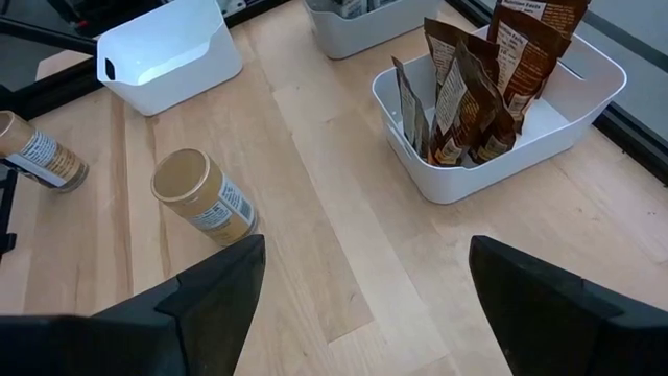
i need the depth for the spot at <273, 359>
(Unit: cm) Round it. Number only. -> 31
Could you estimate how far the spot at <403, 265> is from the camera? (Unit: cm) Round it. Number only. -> 33
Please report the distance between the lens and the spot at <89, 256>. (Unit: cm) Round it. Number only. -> 42
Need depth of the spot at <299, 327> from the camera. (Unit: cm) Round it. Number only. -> 32
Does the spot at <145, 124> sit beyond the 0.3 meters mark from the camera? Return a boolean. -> True
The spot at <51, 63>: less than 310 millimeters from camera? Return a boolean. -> False
